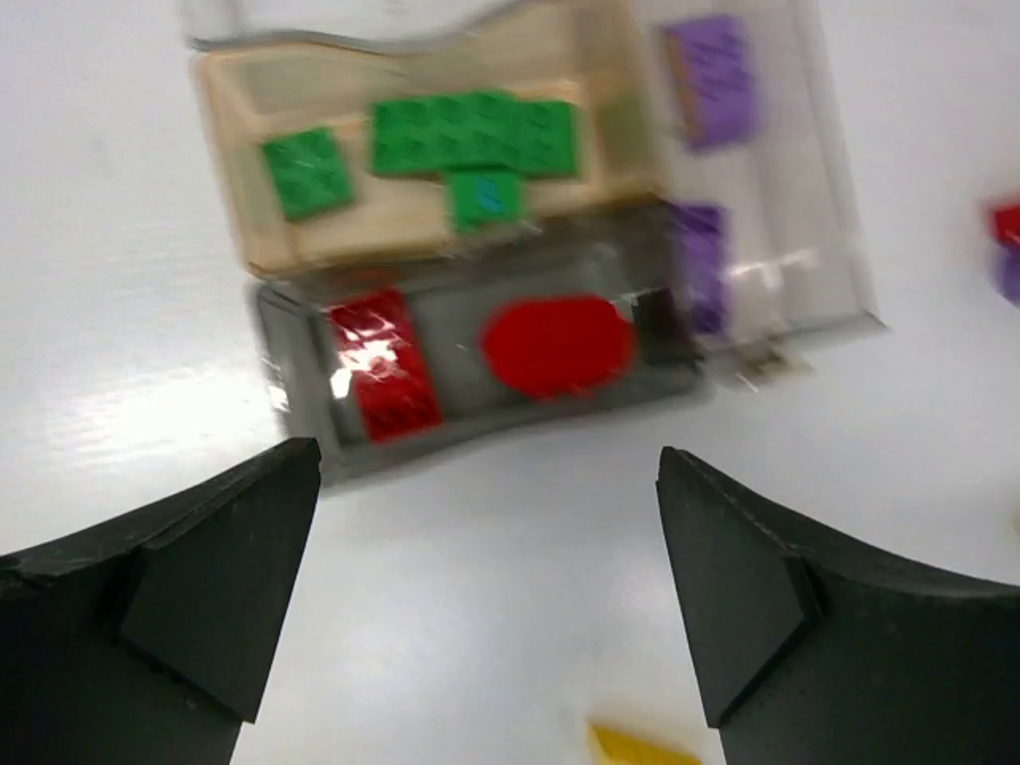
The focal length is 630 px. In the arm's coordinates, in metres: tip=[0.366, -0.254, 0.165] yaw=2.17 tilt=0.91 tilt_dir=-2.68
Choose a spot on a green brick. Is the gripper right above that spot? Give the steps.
Green brick: pixel (309, 176)
Where the gripper would land: (446, 429)
Gap right in the image ~ -0.060 m
Gap up in the image ~ 0.109 m
Image right, in the arm's axes = (cos(yaw), sin(yaw)) = (cos(2.17), sin(2.17)) = (-0.564, 0.826)
Image up, in the arm's axes = (-sin(yaw), cos(yaw)) = (-0.826, -0.564)
Move = gap right * image right + gap up * image up = -0.060 * (-0.564, 0.826) + 0.109 * (-0.826, -0.564) = (-0.056, -0.111) m
New position = tip + move = (0.366, -0.254) + (-0.056, -0.111) = (0.310, -0.365) m
Length of the move = sqrt((-0.056)**2 + (-0.111)**2) = 0.124 m
Lined up (within 0.02 m)? 0.124 >= 0.02, so no
